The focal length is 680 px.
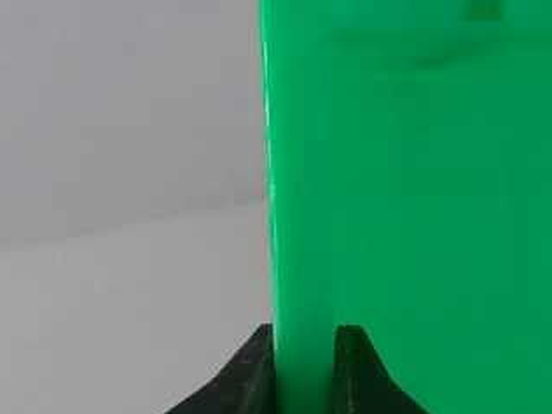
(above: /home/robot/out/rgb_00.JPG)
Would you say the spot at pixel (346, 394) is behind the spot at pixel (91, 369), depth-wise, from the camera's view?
No.
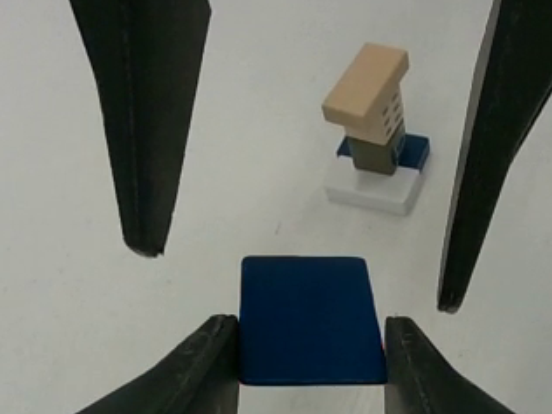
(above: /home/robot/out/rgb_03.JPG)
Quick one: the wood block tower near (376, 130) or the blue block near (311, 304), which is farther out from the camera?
The wood block tower.
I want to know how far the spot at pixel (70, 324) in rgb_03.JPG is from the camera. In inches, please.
18.3 in.
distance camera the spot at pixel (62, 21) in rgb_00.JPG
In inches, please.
21.3 in.
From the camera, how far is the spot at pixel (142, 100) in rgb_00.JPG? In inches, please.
23.4 in.
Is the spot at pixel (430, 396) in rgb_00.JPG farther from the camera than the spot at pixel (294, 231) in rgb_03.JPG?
No.
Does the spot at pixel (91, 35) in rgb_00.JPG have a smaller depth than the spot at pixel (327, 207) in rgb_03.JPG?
No.
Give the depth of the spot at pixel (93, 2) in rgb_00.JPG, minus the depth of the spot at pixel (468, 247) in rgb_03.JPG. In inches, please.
15.2 in.
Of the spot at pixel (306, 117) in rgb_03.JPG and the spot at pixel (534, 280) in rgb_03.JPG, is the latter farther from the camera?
No.
